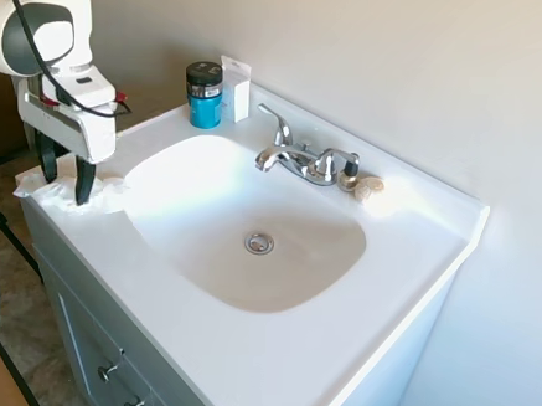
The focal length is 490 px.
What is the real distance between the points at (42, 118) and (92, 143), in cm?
12.5
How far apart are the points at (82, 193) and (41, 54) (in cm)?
24.5
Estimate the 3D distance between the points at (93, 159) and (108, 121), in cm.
5.6
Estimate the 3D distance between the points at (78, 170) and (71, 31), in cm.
20.9
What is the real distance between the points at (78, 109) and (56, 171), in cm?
20.3
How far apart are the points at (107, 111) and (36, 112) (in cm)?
14.2
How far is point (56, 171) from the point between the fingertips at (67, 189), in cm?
4.2
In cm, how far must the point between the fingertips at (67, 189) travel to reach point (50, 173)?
4.2
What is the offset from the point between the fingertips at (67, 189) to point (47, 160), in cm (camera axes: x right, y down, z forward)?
-3.1, -4.5, 0.0
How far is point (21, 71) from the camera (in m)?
0.564
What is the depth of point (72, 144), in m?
0.687
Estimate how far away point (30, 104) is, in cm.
73.9
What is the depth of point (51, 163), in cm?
78.0
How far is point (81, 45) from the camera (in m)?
0.656
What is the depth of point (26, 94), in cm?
74.1
